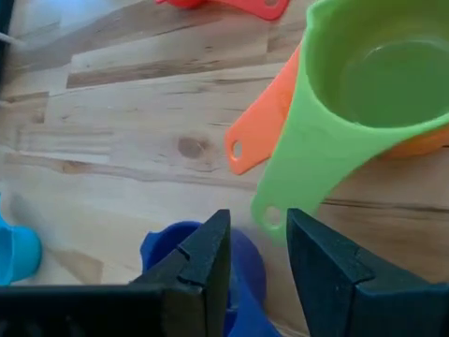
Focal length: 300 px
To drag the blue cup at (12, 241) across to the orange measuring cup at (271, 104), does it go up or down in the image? Up.
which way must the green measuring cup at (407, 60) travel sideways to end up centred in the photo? Left.
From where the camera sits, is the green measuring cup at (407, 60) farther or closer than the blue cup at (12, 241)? Closer.
